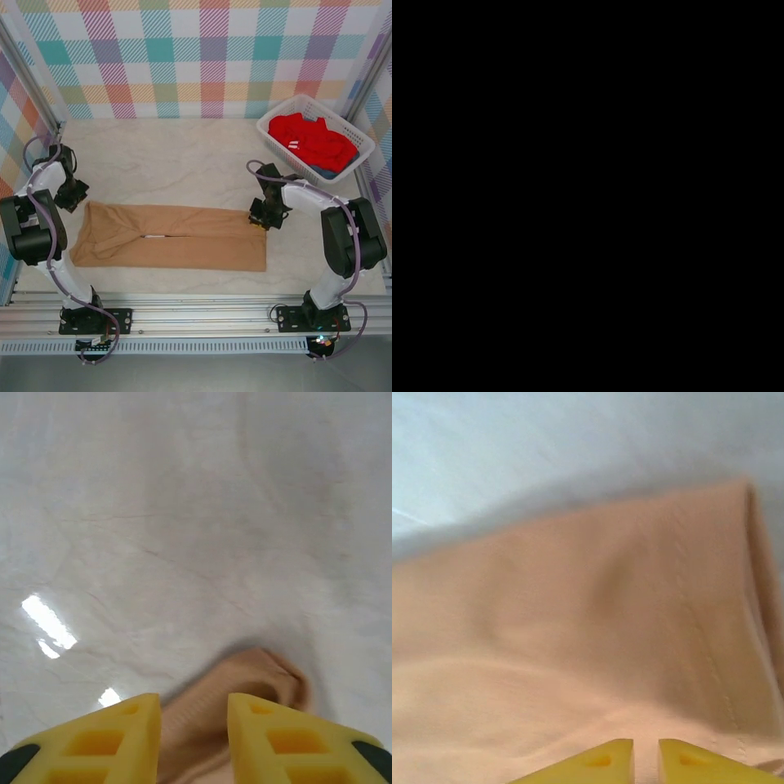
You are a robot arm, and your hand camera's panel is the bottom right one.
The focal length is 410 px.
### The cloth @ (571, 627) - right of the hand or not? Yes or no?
no

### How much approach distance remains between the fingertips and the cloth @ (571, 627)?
2.1 centimeters

